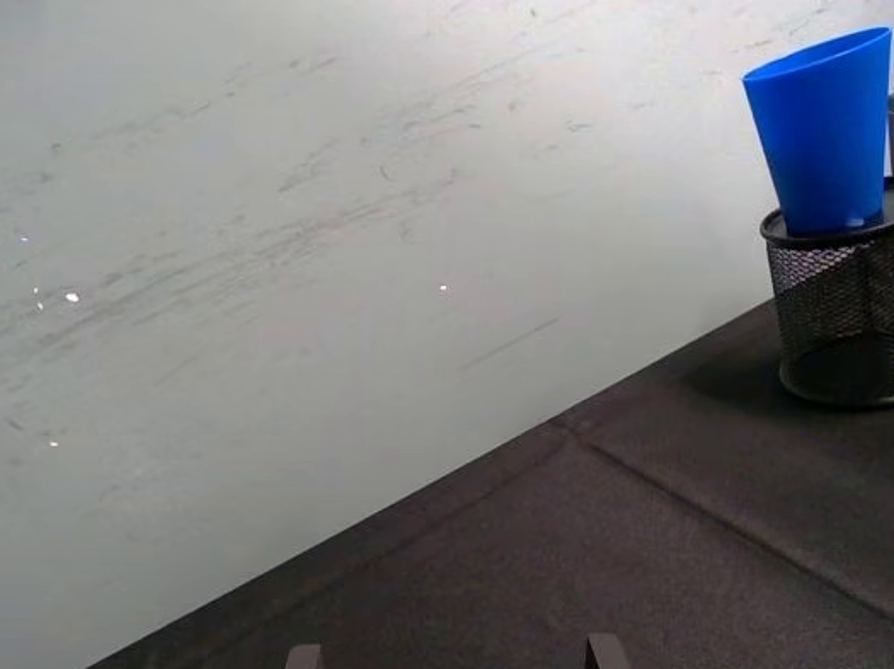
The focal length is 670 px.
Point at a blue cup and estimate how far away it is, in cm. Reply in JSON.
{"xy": [818, 101], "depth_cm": 30.8}
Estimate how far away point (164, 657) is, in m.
0.382
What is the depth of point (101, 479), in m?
0.646
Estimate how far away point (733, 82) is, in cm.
71.6
